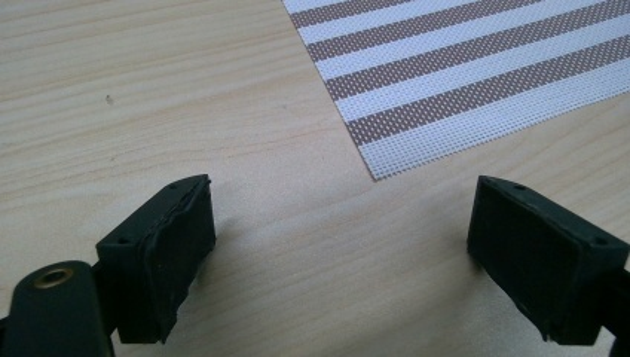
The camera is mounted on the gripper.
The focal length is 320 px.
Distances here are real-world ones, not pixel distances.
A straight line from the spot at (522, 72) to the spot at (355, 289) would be 11.6 cm long.
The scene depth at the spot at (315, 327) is 9.0 cm.
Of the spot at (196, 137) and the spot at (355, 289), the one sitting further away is the spot at (196, 137).
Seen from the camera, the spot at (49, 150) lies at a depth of 11.7 cm.
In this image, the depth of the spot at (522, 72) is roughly 13.5 cm.
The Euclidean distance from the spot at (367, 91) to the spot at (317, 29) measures 4.3 cm.
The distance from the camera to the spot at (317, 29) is 14.7 cm.
